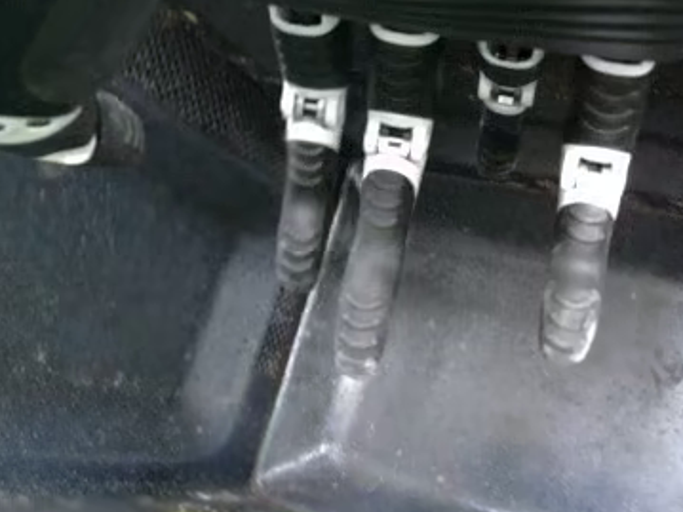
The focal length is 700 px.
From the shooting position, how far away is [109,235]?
0.242m

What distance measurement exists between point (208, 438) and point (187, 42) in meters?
0.168

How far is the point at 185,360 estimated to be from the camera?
0.287m

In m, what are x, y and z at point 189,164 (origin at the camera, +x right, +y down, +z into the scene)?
(-0.060, -0.035, 0.268)

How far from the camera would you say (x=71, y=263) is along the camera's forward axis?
229 mm

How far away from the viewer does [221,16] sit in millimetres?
232

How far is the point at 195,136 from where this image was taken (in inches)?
10.47

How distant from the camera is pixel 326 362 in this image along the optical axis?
0.344 metres

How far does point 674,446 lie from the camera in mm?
265

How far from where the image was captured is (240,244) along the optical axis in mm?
302

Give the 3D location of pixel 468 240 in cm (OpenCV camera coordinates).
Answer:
(6.0, -0.7, 32.8)

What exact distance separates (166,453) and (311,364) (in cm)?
8.9

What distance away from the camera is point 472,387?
316 millimetres

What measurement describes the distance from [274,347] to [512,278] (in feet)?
0.382

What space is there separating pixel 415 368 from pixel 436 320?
0.082 ft

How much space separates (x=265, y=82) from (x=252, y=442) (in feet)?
0.544

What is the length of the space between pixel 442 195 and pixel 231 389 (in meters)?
0.132

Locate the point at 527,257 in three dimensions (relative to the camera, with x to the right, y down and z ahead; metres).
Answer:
(0.085, 0.002, 0.313)
